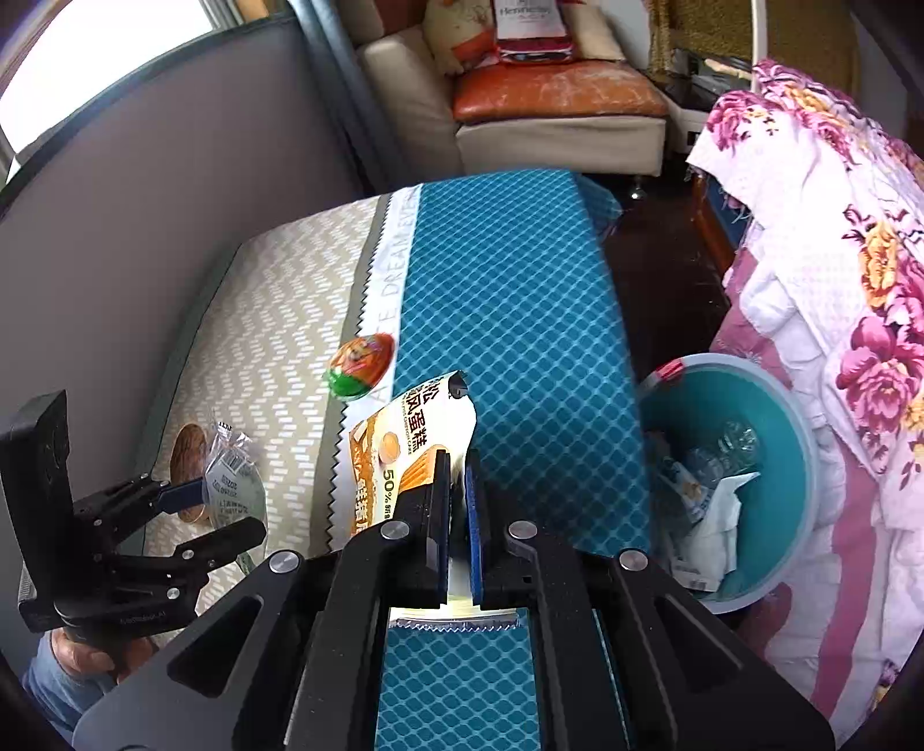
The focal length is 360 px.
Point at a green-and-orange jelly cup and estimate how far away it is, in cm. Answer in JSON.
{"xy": [361, 363], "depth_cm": 28.1}
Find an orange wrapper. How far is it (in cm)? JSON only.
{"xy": [398, 450], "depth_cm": 16.3}
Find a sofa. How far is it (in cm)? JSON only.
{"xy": [555, 110], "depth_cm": 75.8}
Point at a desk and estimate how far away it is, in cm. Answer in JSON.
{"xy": [520, 300], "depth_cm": 29.5}
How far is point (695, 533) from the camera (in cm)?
26.6
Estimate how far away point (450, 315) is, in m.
0.303
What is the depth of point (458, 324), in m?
0.297
